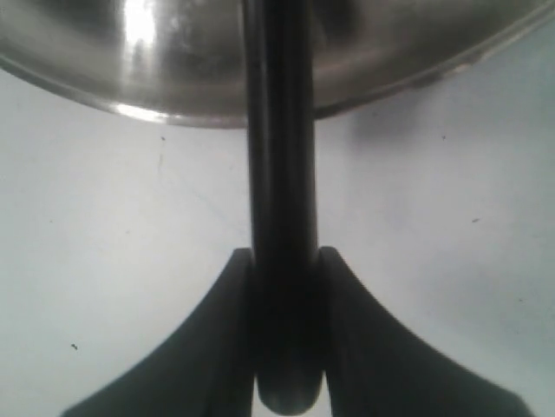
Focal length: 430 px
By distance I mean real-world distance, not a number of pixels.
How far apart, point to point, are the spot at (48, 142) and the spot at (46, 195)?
Roughly 2 cm in a straight line.
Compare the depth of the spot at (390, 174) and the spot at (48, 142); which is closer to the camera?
The spot at (390, 174) sits closer.
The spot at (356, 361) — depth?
It's roughly 7 cm from the lens.
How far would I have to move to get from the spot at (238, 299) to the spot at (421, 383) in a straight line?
My estimate is 4 cm.
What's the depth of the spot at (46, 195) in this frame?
It's about 17 cm away.
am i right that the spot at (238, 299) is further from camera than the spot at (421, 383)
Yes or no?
Yes.
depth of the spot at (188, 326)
It's 8 cm away.
